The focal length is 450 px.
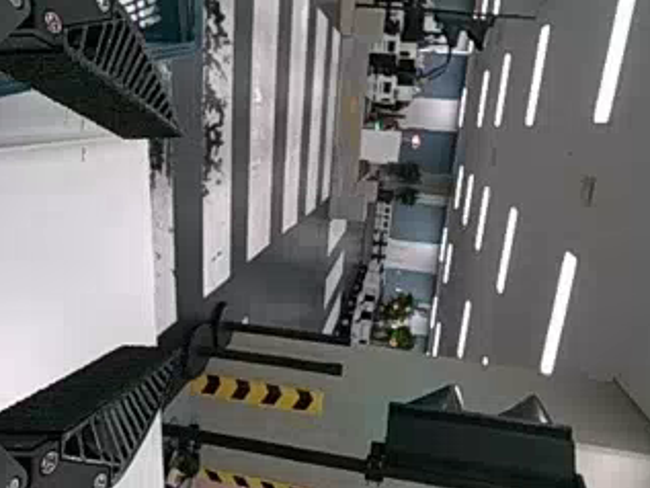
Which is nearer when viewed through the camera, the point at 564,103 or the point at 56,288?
the point at 56,288

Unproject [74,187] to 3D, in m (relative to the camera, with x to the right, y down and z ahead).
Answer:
(-0.301, -0.068, 0.538)

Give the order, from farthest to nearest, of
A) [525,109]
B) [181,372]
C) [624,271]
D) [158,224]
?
1. [525,109]
2. [624,271]
3. [181,372]
4. [158,224]

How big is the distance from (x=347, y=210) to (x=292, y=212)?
2.423 metres

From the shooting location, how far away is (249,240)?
341.7 cm

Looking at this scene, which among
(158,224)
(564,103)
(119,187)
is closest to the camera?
(119,187)

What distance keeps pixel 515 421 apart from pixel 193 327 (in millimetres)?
1787

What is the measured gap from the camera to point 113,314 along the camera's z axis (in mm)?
640

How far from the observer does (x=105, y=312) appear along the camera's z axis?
620 mm

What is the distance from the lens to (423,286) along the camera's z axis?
1347.9 centimetres

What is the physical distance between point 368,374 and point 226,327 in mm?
997

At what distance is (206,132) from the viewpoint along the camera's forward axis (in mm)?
2495

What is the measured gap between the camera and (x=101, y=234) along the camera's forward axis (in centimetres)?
59.6

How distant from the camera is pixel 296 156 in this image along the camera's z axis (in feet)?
14.686

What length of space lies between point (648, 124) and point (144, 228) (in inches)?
134.84

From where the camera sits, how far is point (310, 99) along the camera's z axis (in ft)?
15.613

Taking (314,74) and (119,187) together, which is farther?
(314,74)

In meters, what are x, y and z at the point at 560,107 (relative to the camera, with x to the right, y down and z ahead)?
(2.579, -1.493, 4.774)

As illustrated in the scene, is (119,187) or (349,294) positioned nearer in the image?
(119,187)

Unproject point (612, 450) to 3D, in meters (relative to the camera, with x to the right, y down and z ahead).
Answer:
(1.516, 1.091, 2.299)

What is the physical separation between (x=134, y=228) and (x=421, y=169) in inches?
509.98

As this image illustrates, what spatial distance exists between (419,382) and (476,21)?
16.309ft

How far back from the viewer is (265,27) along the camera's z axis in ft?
10.477
